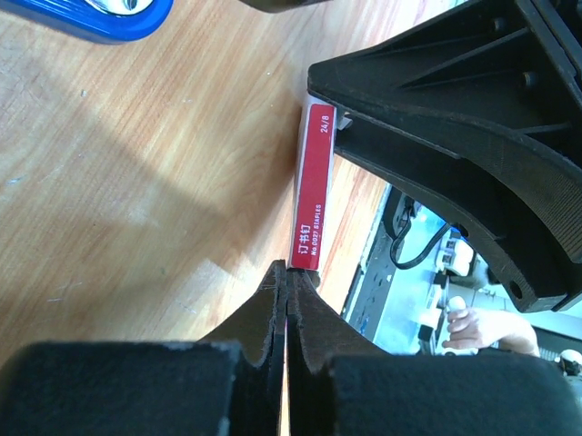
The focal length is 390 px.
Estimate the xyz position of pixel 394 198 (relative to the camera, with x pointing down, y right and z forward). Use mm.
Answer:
(-17, 90, 345)

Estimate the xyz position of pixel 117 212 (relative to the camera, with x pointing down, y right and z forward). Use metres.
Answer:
(-0.002, -0.046, 0.103)

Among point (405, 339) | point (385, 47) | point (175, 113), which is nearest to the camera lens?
point (175, 113)

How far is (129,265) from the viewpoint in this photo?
11.1cm

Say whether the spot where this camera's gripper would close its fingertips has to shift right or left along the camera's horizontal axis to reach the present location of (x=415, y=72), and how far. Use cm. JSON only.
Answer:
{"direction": "right", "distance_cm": 4.9}

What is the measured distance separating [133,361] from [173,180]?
9.2 cm

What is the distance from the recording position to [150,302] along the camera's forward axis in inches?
4.76

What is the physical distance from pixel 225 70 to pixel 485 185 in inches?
4.50

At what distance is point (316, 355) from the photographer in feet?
0.22

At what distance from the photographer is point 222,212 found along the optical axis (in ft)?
0.47

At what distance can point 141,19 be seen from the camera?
88mm

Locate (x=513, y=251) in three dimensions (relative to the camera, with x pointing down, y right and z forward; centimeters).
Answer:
(1.3, 8.6, 15.1)

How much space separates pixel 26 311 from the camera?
0.09 m

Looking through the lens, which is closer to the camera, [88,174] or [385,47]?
[88,174]

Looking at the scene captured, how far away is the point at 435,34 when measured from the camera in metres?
0.15

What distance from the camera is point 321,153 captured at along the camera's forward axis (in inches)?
5.57

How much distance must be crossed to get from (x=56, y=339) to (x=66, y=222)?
3.0 cm

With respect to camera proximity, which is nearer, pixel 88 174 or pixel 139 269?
pixel 88 174

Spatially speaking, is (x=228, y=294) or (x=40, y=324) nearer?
(x=40, y=324)

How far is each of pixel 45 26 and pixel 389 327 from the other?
1.513ft

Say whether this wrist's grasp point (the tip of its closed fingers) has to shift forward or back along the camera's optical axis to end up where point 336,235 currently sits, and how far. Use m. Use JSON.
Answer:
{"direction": "forward", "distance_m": 0.107}

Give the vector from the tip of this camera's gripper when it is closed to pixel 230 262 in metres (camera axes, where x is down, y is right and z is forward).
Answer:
(-0.001, -0.022, 0.006)

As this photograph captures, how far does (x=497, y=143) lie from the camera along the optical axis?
0.396 feet

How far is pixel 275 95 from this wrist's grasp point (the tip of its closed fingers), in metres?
0.07

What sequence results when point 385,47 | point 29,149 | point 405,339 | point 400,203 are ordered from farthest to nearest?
point 405,339 → point 400,203 → point 385,47 → point 29,149

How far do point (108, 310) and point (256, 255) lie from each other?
7.4cm

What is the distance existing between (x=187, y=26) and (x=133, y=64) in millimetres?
23
